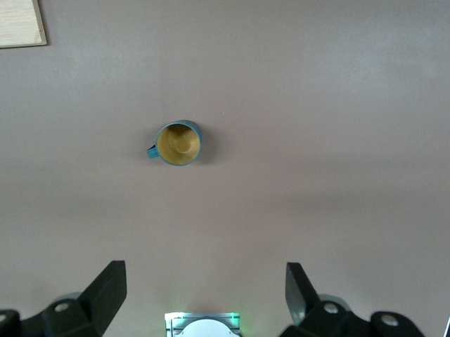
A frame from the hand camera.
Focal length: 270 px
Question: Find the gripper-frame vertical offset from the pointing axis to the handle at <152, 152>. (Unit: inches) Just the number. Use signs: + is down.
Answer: -2.0

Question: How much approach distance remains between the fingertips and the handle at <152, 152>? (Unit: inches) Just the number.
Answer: 14.3

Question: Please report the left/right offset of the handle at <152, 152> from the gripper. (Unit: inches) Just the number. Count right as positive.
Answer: -5.0

